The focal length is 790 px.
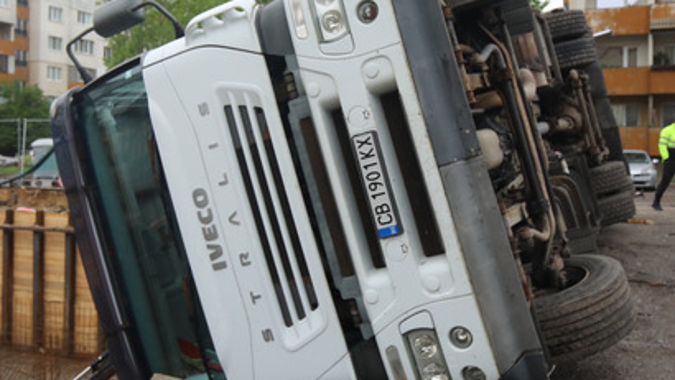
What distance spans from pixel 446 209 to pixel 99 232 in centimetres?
177

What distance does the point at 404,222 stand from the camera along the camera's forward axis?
3493 mm

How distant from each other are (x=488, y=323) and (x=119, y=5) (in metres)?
2.35

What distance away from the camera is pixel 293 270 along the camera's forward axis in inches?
144

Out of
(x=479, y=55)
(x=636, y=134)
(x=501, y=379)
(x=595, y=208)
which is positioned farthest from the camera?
(x=636, y=134)

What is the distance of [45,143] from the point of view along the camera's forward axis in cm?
1716

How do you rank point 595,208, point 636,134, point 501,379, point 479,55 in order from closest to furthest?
point 501,379 → point 479,55 → point 595,208 → point 636,134

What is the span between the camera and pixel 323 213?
3605mm

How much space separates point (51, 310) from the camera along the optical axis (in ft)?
29.9

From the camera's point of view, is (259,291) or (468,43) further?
(468,43)

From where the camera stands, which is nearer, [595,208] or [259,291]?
[259,291]

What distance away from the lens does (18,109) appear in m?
43.5

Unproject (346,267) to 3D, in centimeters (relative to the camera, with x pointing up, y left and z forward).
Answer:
(-35, -3, 361)

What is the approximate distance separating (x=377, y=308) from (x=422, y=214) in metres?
0.46

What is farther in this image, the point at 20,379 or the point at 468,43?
the point at 20,379

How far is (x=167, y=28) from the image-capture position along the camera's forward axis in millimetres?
31230

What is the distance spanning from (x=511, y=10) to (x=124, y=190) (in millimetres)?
2731

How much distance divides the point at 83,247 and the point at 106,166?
430 mm

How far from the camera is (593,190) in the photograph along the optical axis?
24.5 ft

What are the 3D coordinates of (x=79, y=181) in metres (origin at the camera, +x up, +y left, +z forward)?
(0.04, 1.31, 3.94)

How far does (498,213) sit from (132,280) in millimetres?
1868

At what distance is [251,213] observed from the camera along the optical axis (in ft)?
12.0

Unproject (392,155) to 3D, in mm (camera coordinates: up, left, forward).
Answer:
(154, -236, 3504)
